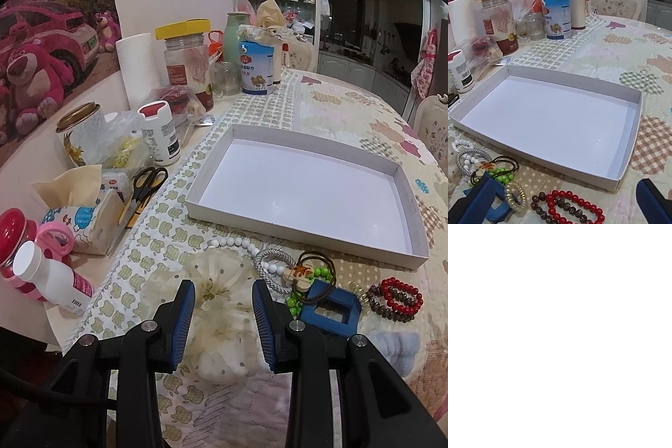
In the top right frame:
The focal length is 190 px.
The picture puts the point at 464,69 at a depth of 16.6 in.
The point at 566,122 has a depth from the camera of 13.0 in.
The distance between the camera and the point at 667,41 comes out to 26.0 in.
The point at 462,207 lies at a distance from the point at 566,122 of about 10.4 in.
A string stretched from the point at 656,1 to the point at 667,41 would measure 106.7 in.
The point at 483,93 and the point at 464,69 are 3.7 in apart.
